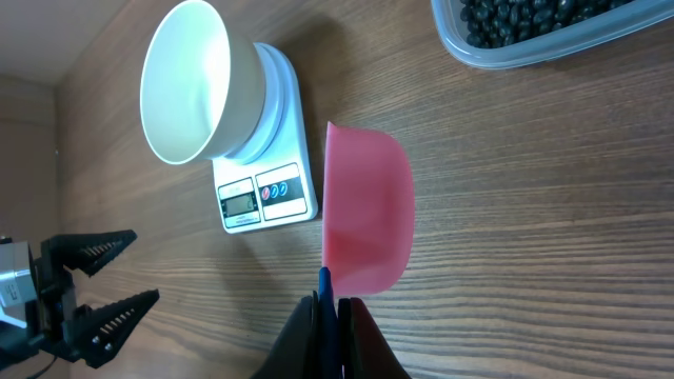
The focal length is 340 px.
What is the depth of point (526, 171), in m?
0.256
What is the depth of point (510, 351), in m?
0.261
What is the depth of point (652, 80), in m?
0.215
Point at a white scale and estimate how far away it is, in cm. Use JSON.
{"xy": [265, 194], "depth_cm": 39.3}
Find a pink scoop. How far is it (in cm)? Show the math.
Location: (369, 187)
Opposite edges: (323, 209), (414, 211)
Apparent size = sqrt((414 - 323)**2 + (211 - 209)**2) = 91 px
Actual size ~ 3.3 cm
Distance from the camera = focal length * actual size / apparent size = 340 * 3.3 / 91 = 12.3 cm
